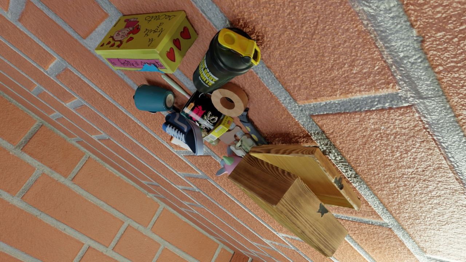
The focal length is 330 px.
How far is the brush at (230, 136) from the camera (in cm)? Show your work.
Edge pixels: (223, 141), (240, 127)
True span across the view: about 7.4 cm
Span in the image = sqrt((240 - 223)^2 + (141 - 127)^2) = 22 px
Depth = focal length * true span / span in the image = 330 * 7.4 / 22 = 111.0 cm
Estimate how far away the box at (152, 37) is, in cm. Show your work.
Edge pixels: (95, 48), (195, 39)
True span across the view: about 23.0 cm
Span in the image = sqrt((195 - 95)^2 + (48 - 39)^2) = 100 px
Depth = focal length * true span / span in the image = 330 * 23.0 / 100 = 75.9 cm
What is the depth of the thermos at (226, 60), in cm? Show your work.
Edge pixels: (192, 78), (255, 41)
True span across the view: about 15.8 cm
Span in the image = sqrt((255 - 192)^2 + (78 - 41)^2) = 73 px
Depth = focal length * true span / span in the image = 330 * 15.8 / 73 = 71.4 cm
